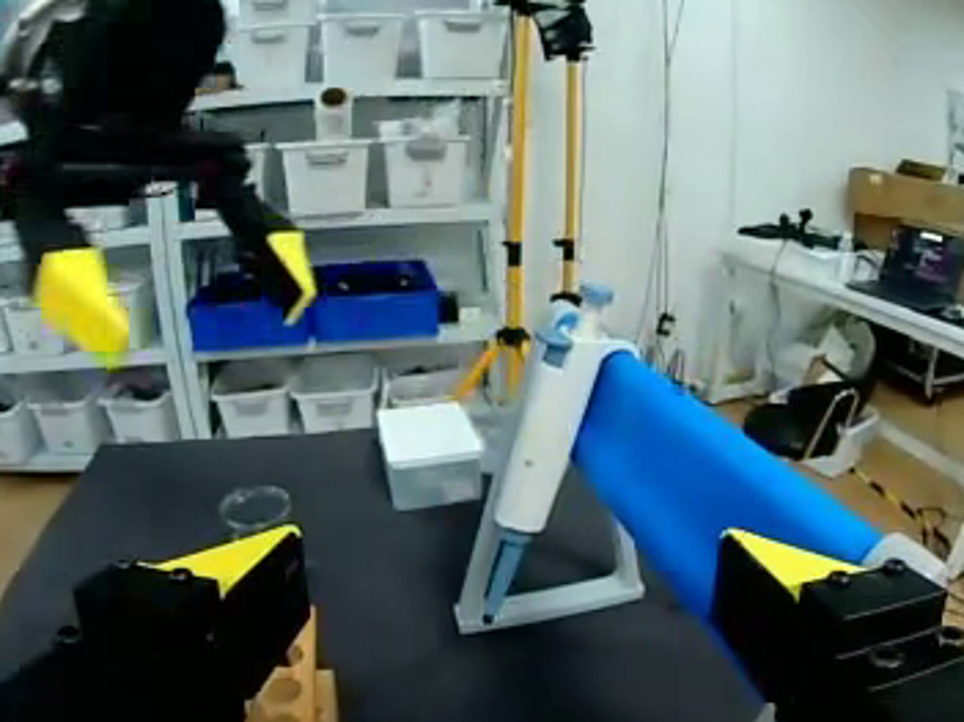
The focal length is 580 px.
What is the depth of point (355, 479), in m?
0.664
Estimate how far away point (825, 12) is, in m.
2.545
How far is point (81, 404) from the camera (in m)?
1.679
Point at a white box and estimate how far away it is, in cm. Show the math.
Position in the image: (432, 448)
Edges: (386, 462), (481, 447)
Size in pixels = sqrt((481 - 386)**2 + (462 - 447)**2) = 96 px
Real size ~ 10.3 cm
Distance from the camera = focal length * real size / size in pixels = 580 * 10.3 / 96 = 62.2 cm
